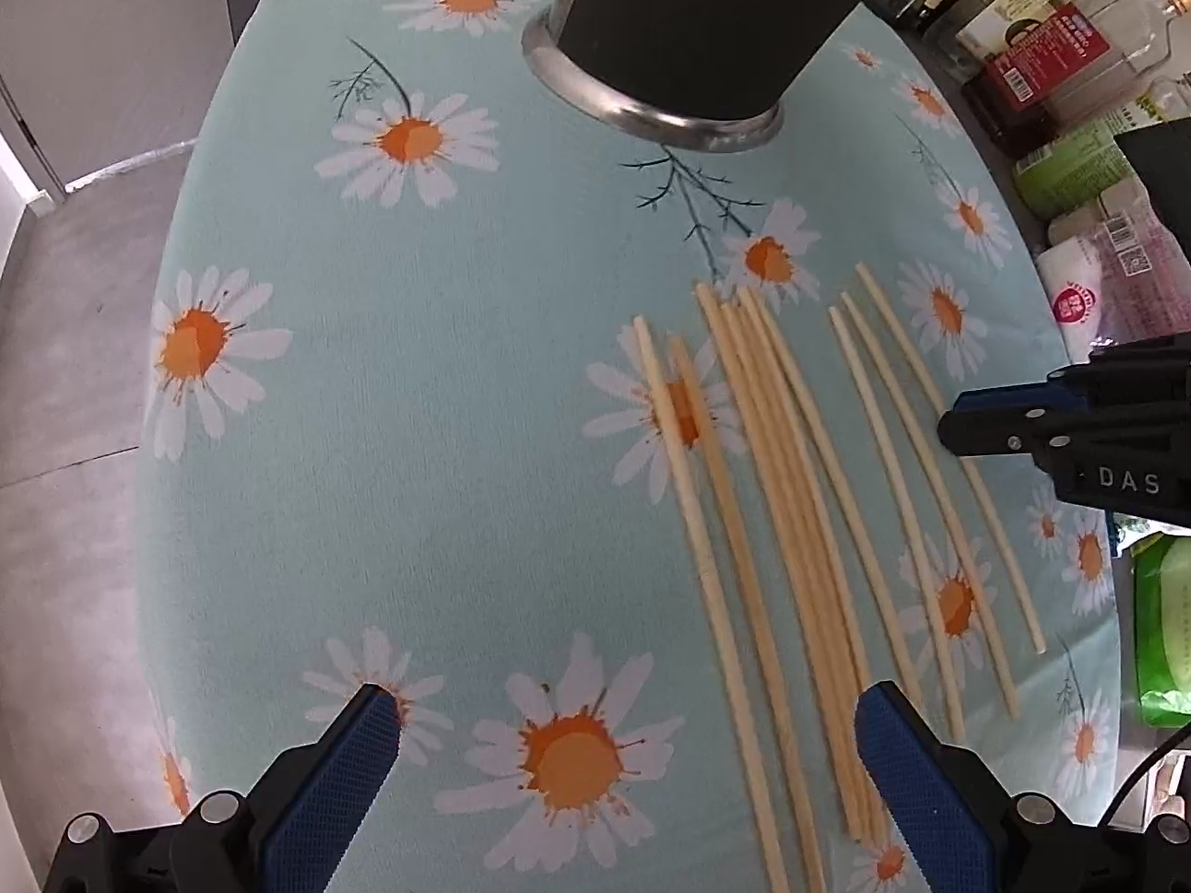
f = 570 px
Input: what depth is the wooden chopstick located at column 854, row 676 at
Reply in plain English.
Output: From the viewpoint of this photo, the wooden chopstick located at column 854, row 676 is 0.175 m away.
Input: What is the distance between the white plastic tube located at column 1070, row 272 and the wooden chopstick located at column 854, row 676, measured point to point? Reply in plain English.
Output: Measured in 3D, the distance from the white plastic tube located at column 1070, row 272 to the wooden chopstick located at column 854, row 676 is 0.287 m.
